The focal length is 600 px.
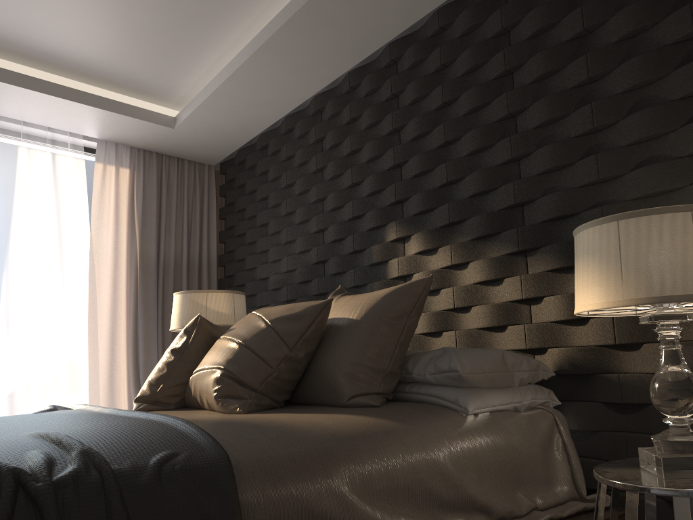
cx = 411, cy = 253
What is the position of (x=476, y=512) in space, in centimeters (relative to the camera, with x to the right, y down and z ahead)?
(19, 75, 173)

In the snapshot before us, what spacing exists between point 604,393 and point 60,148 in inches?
160

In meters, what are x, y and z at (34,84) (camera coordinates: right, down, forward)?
(-2.33, -1.05, 3.68)

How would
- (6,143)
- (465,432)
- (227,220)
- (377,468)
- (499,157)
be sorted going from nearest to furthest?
(377,468) → (465,432) → (499,157) → (6,143) → (227,220)

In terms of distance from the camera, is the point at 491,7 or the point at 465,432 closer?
the point at 465,432

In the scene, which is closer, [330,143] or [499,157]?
[499,157]

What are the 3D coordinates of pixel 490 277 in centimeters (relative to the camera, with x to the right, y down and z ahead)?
(34, 10, 255)

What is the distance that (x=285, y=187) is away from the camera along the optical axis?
415 centimetres

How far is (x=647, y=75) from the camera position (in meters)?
2.05

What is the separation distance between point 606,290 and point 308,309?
114cm

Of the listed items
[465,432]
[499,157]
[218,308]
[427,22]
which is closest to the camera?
[465,432]

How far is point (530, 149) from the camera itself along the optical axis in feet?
8.06

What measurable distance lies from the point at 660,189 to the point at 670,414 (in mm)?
814

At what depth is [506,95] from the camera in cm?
256

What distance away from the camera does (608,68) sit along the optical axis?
2194mm

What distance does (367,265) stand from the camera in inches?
130

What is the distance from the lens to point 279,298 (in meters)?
4.12

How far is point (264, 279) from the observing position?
434 centimetres

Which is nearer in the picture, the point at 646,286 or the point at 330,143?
the point at 646,286

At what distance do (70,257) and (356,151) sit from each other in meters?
2.29

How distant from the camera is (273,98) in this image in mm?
3912

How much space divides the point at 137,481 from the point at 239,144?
12.5 feet

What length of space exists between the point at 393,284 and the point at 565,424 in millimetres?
1260
